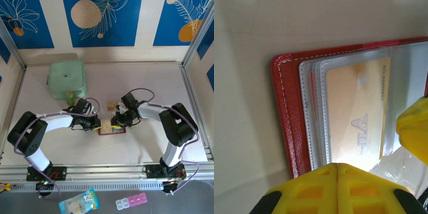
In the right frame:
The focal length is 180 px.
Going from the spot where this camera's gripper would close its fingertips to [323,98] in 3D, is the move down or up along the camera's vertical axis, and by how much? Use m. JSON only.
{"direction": "up", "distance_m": 0.039}

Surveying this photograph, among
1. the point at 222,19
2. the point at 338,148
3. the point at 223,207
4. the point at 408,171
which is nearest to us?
the point at 222,19

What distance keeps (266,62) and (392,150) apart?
0.143m

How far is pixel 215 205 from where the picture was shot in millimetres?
84

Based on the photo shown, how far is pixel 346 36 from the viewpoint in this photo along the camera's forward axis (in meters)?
0.101

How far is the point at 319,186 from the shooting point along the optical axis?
7.1cm

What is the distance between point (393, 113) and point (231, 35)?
0.126m

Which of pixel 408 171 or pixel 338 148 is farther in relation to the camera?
pixel 408 171

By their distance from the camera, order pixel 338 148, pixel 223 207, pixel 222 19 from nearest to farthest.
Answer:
1. pixel 222 19
2. pixel 223 207
3. pixel 338 148

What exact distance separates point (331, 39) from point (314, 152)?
0.215 feet

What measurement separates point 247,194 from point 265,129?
36 mm

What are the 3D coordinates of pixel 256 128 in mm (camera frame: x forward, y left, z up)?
(85, 30, -10)

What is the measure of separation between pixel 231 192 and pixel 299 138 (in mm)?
40

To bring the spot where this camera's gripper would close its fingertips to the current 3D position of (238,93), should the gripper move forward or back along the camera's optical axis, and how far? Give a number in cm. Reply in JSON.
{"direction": "back", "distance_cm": 1.7}

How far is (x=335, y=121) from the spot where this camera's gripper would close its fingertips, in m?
0.028

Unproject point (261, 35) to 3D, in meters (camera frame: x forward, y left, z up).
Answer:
(0.075, 0.025, 0.030)

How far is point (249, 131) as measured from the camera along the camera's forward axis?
8.4 cm

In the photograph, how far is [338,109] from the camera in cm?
10.1

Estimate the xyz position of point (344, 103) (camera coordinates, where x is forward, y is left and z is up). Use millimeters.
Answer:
(102, -14, 2)

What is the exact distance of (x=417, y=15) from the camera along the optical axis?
137mm

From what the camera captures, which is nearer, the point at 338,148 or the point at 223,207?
the point at 223,207

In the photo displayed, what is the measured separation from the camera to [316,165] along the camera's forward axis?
110 millimetres

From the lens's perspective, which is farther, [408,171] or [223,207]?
[408,171]

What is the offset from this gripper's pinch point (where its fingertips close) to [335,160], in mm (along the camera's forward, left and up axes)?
(20, -1, 0)

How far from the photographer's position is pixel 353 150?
0.122 meters

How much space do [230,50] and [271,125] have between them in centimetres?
3.8

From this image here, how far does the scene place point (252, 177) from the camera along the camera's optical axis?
9.2 centimetres
